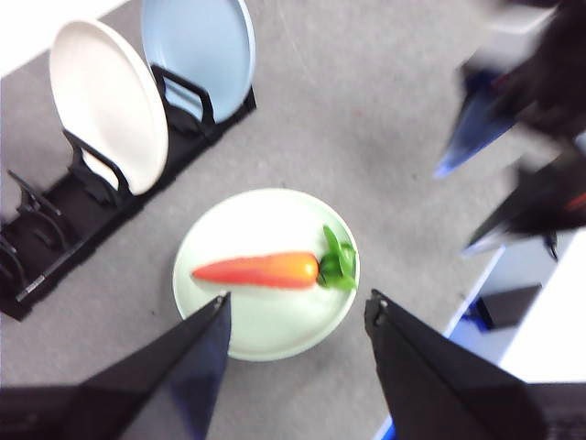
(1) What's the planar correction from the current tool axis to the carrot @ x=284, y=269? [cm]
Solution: 1.6 cm to the left; 12.6 cm down
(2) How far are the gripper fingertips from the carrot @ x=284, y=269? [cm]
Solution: Approximately 29.7 cm
